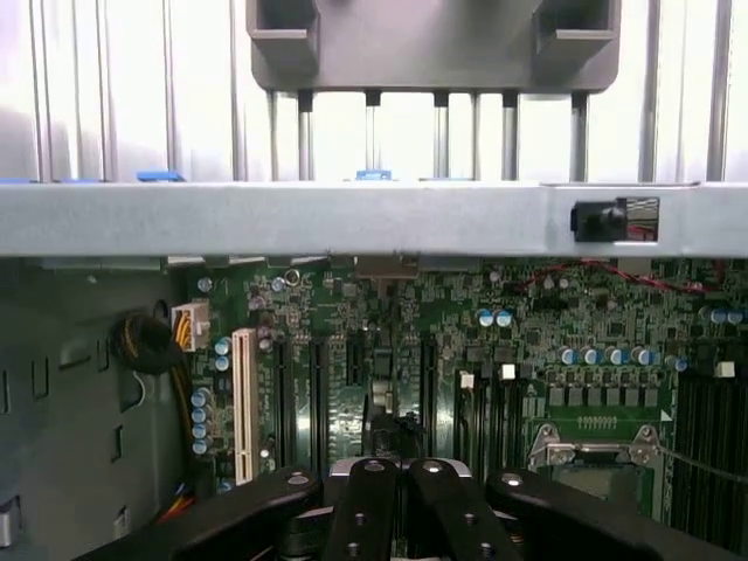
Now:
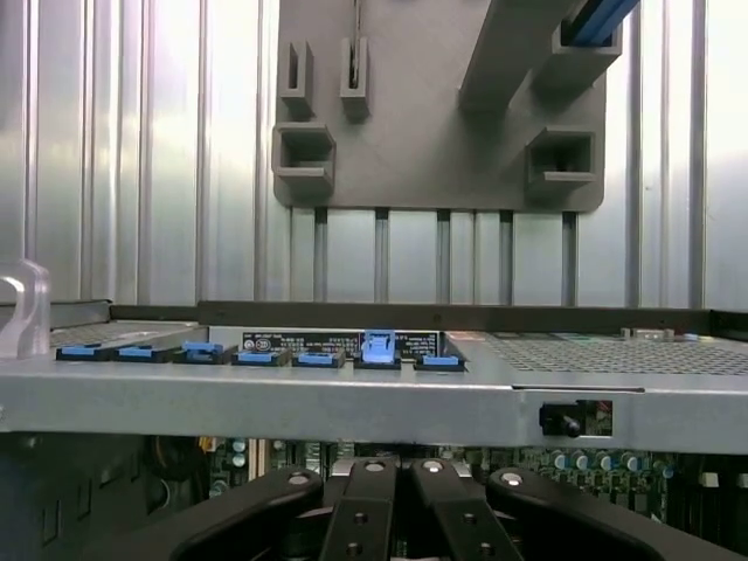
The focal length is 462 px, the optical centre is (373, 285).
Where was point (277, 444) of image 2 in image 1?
[264, 343]
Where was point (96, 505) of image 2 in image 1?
[57, 388]
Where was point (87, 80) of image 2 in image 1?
out of view
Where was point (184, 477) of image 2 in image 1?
[161, 369]
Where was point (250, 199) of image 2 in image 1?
[226, 86]
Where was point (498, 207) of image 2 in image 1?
[501, 85]
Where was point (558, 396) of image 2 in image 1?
[594, 194]
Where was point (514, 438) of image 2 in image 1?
[540, 246]
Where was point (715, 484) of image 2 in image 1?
[731, 374]
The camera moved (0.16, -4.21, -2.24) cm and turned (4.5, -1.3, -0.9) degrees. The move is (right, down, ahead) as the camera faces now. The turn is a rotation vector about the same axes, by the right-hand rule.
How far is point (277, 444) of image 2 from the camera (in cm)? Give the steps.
Match in image 1: (264, 343)
Lens distortion: small
With the camera's turn undone = (264, 343) rotated by (-4.5, 1.3, 0.9) degrees = (272, 378)
Parallax in y = 378 − 444 = -66 px
Pixels from centre = 378 − 285 = 93 px
Depth = (focal length × move down − pixels from centre × move ahead) / parallax = (462 × (-4.21) − 93 × (-2.24)) / (-66) = (-1945.02 − (-208.32)) / (-66) = -1736.7 / (-66) = 26.3 cm
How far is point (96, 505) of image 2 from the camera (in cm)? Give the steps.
Match in image 1: (57, 388)
Lens distortion: small
With the camera's turn undone = (57, 388) rotated by (-4.5, 1.3, 0.9) degrees = (64, 420)
Parallax in y = 420 − 505 = -85 px
Pixels from centre = 420 − 285 = 135 px
Depth = (focal length × move down − pixels from centre × move ahead) / parallax = (462 × (-4.21) − 135 × (-2.24)) / (-85) = (-1945.02 − (-302.4)) / (-85) = -1642.62 / (-85) = 19.3 cm
